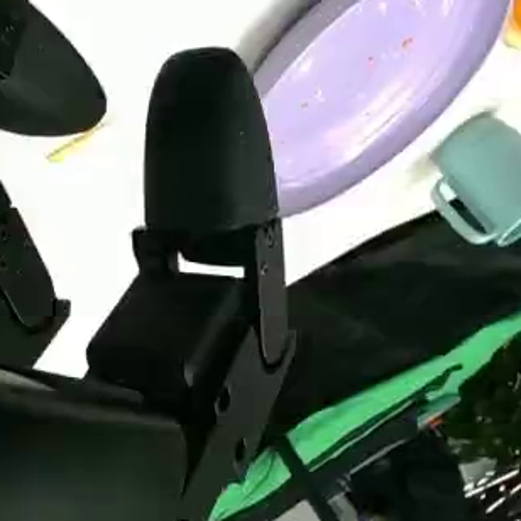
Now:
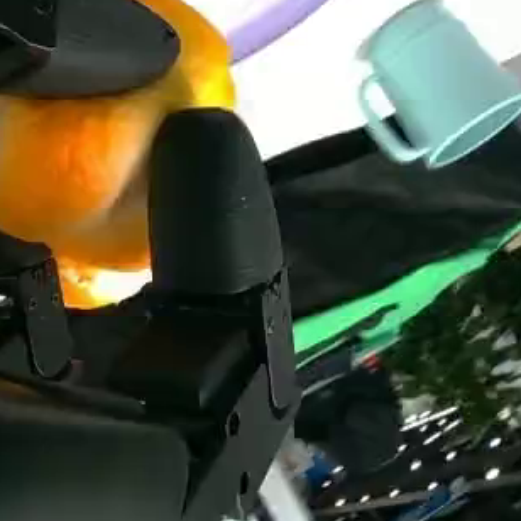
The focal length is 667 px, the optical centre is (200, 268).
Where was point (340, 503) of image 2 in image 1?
out of view
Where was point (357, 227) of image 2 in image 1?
[419, 296]
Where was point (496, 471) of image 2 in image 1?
out of view
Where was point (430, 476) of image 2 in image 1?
out of view
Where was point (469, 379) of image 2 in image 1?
out of view
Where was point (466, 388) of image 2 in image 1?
out of view
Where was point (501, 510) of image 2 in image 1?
out of view
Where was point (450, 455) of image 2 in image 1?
out of view
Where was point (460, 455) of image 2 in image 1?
out of view
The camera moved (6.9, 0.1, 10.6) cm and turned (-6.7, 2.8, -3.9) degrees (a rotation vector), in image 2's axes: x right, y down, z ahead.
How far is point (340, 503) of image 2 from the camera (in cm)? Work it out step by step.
Match in image 1: out of view, so can't triangulate
Estimated depth ≈ 515.5 cm
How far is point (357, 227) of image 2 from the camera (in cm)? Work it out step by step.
Match in image 1: (419, 296)
Lens distortion: small
Without the rotation = (419, 296) rotated by (6.7, -2.8, 3.9) degrees = (384, 232)
Shift in x = 384 - 357 = 27 px
Pixels from centre = 384 - 200 = 184 px
Depth = (focal length · move right - pixels from centre · move ahead) / shift = (667 · 6.9 - 184 · 10.6) / 27 = (4602.3 - 1950.4) / 27 = 2651.9 / 27 = 98.2 cm
